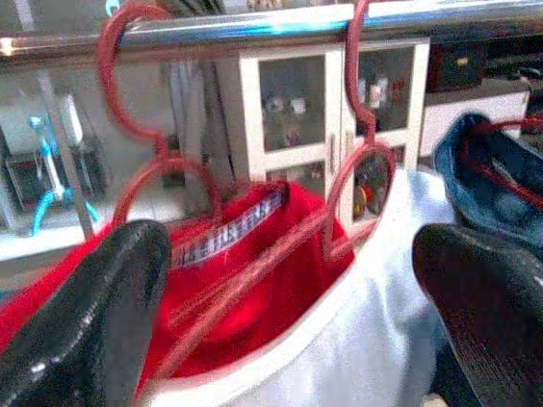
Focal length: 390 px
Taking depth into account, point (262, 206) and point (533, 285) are 0.22m apart.
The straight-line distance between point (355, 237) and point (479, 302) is 0.15m.
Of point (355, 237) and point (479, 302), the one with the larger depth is point (355, 237).
